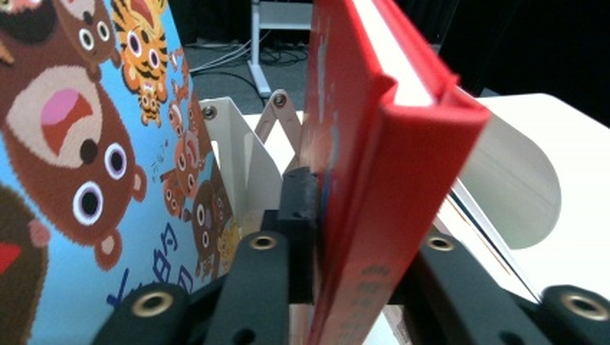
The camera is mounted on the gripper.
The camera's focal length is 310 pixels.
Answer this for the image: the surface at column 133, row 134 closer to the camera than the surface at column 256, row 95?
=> yes
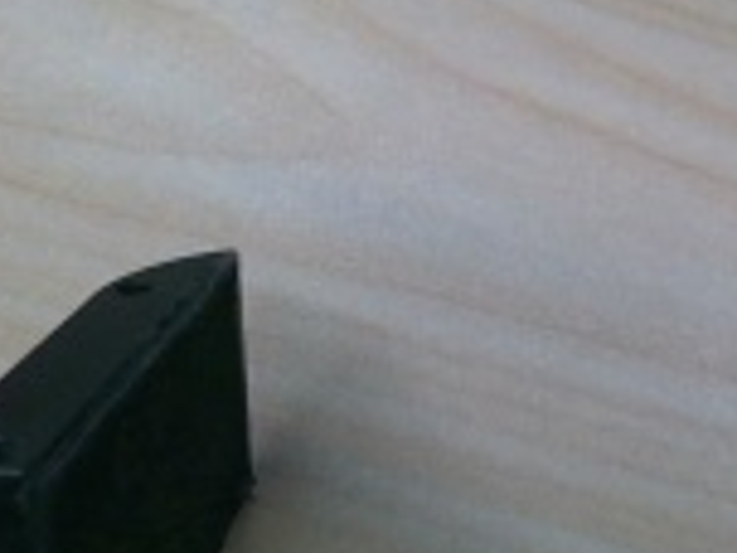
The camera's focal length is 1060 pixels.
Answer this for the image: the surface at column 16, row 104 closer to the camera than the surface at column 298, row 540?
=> no
